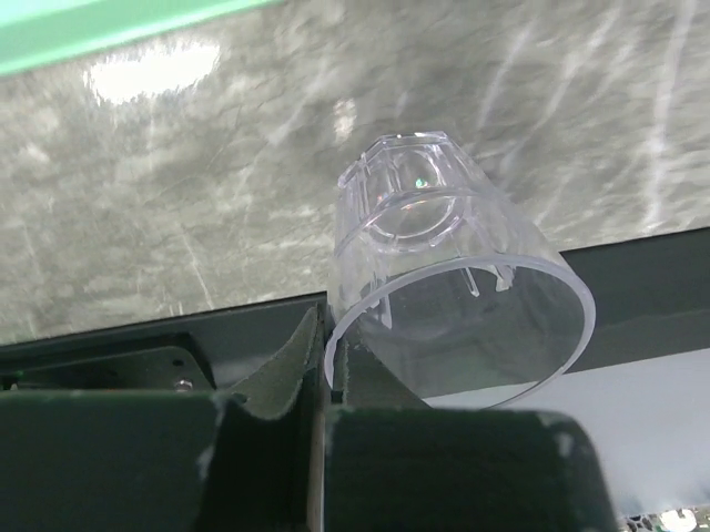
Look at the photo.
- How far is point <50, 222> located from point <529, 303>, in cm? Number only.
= 20.8
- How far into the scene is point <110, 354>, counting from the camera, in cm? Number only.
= 25.2
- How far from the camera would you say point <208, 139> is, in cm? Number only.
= 17.8
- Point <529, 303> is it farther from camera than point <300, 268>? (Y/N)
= N.
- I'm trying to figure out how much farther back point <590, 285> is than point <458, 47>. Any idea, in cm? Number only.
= 9.4
